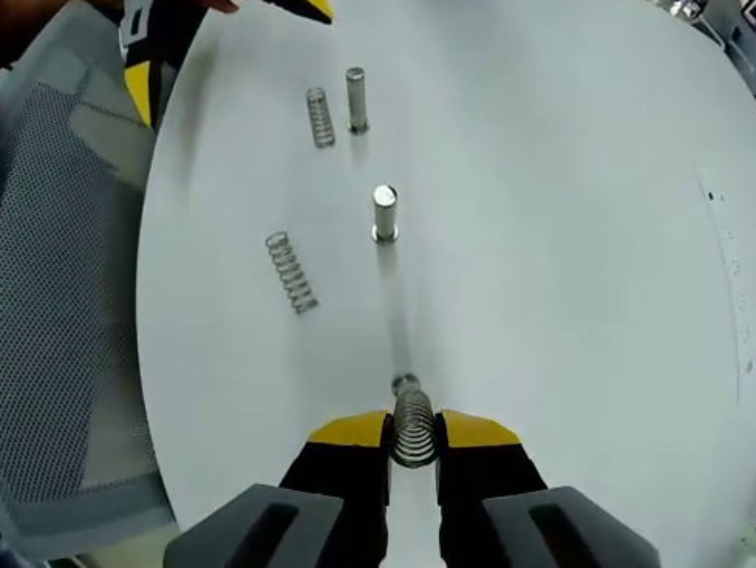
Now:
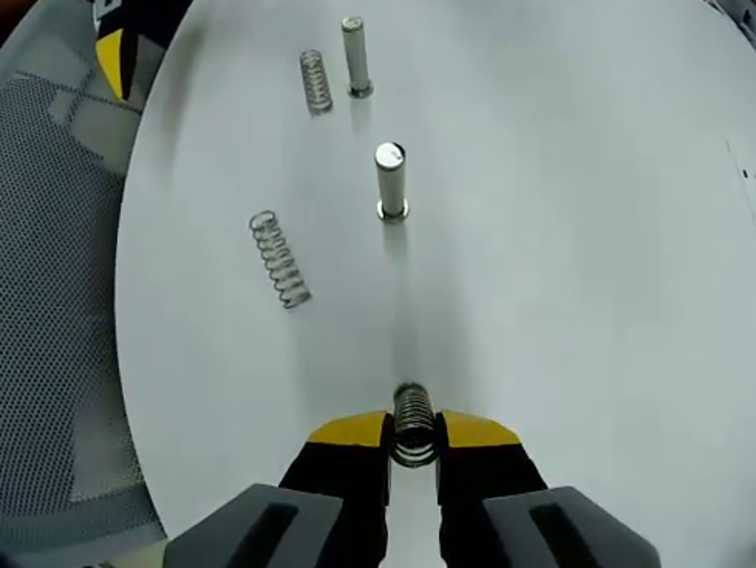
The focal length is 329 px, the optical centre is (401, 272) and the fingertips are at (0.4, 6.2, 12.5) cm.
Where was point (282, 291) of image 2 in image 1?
[294, 299]
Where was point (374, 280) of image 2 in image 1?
[370, 294]
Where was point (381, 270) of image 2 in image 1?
[375, 284]
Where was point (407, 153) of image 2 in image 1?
[398, 194]
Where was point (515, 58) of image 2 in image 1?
[497, 92]
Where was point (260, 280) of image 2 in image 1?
[273, 290]
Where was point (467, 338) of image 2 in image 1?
[448, 343]
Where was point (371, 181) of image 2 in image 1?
[368, 212]
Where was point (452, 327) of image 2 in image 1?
[438, 335]
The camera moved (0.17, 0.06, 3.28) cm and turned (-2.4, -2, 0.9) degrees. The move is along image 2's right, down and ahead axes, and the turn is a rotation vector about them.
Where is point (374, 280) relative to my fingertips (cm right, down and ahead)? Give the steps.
Match in image 1: (370, 294)
Lens distortion: small
Corrected for the turn = (370, 294) rotated by (2.4, 2, -0.9) degrees = (382, 281)
Shift in x = 382 - 374 = 8 px, too small to triangulate
Estimated depth ≈ 16.2 cm
Right of the camera = (x - centre x) * depth / focal length = (374 - 401) * 16.2 / 329 = -1.3 cm
Down from the camera = (y - centre y) * depth / focal length = (280 - 272) * 16.2 / 329 = 0.4 cm
Offset = (right, down, depth) - fingertips = (-1.3, 0.4, 16.2) - (0.4, 6.2, 12.5) = (-1.7, -5.8, 3.7) cm
Between the fingers? no
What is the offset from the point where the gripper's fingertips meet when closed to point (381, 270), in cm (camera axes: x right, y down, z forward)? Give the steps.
Match in image 1: (375, 284)
Lens distortion: small
Corrected for the turn = (375, 284) rotated by (2.4, 2, -0.9) degrees = (387, 271)
Shift in x = 387 - 381 = 6 px, too small to triangulate
Estimated depth ≈ 16.3 cm
Right of the camera = (x - centre x) * depth / focal length = (381 - 401) * 16.3 / 329 = -1.0 cm
Down from the camera = (y - centre y) * depth / focal length = (270 - 272) * 16.3 / 329 = -0.1 cm
Offset = (right, down, depth) - fingertips = (-1.0, -0.1, 16.3) - (0.4, 6.2, 12.5) = (-1.4, -6.3, 3.8) cm
Between the fingers? no
